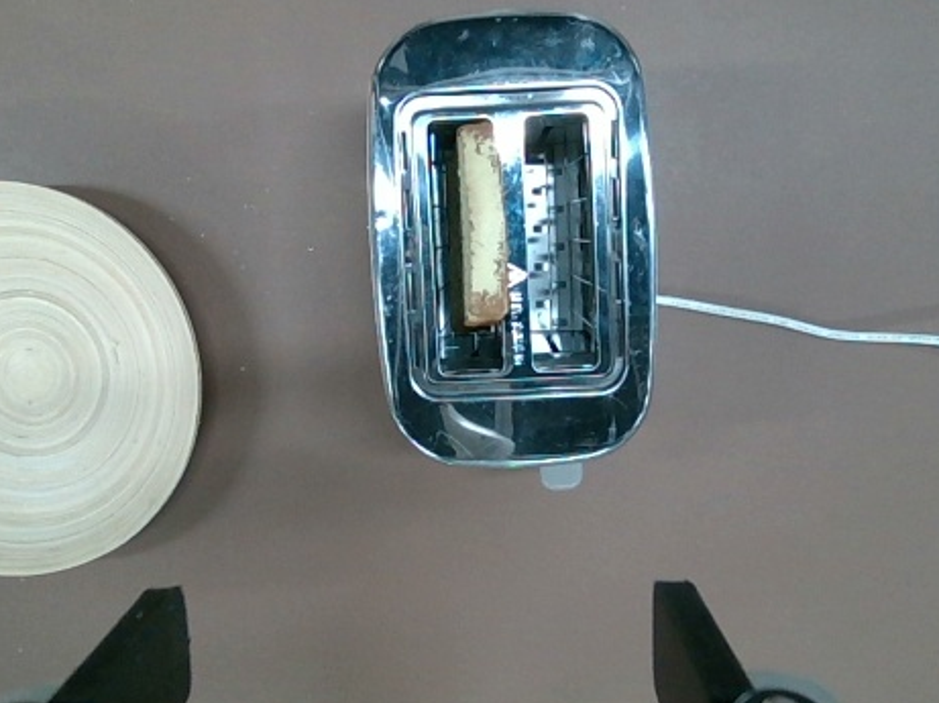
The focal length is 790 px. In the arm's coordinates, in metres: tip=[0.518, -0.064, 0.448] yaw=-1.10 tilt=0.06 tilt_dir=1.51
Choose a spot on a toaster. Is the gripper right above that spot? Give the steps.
Toaster: pixel (510, 51)
Going straight down, the gripper lands at: (473, 375)
Gap right in the image ≈ 0.021 m
Gap up in the image ≈ 0.173 m
Image right, in the arm's axes = (cos(yaw), sin(yaw)) = (cos(-1.10), sin(-1.10)) = (0.454, -0.891)
Image up, in the arm's axes = (-sin(yaw), cos(yaw)) = (0.891, 0.454)
Move = gap right × image right + gap up × image up = 0.021 × (0.454, -0.891) + 0.173 × (0.891, 0.454) = (0.164, 0.060) m
Target = tip + move = (0.518, -0.064) + (0.164, 0.060) = (0.682, -0.004) m
Distance to move = √(0.164² + 0.060²) = 0.175 m
Lined up (within 0.02 m)? 0.175 ≥ 0.02, so no
